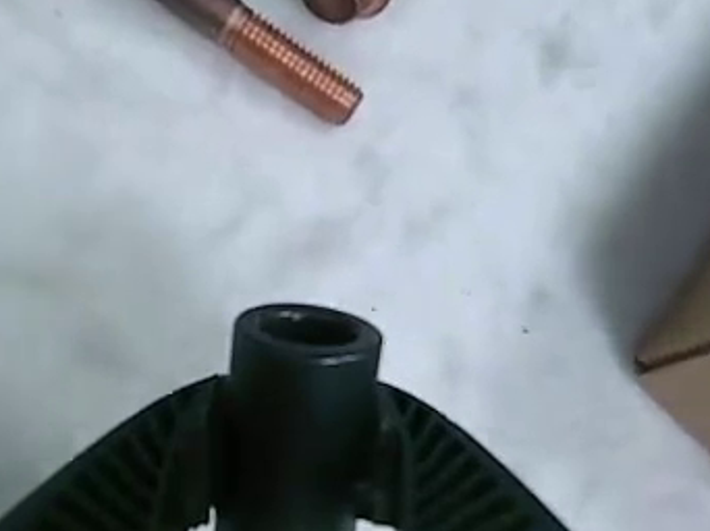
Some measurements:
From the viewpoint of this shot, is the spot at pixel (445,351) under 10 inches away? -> yes
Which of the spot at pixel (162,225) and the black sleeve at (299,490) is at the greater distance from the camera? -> the spot at pixel (162,225)
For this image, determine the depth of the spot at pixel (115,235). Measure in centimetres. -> about 16.0 centimetres
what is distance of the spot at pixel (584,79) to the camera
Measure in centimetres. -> about 20.8 centimetres
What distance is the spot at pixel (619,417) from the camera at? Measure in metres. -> about 0.184 metres
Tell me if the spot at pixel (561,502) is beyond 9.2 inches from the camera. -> no
